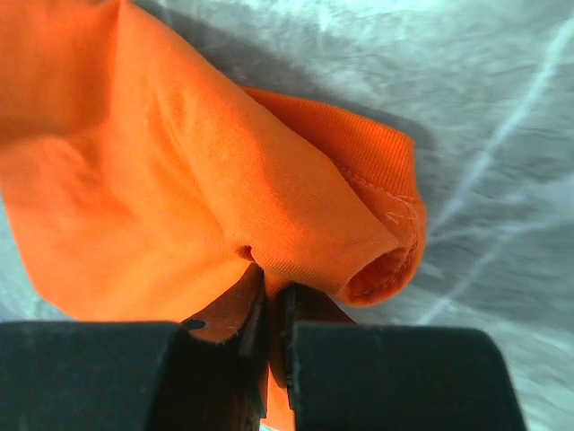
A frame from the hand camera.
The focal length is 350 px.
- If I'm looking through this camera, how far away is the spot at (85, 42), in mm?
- 154 mm
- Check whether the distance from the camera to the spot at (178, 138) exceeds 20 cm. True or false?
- false
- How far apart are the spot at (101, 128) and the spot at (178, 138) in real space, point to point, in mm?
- 71 mm
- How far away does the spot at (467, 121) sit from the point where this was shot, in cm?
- 10.3 cm
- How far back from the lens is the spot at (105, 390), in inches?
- 1.2 in
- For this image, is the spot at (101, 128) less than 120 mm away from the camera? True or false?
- false
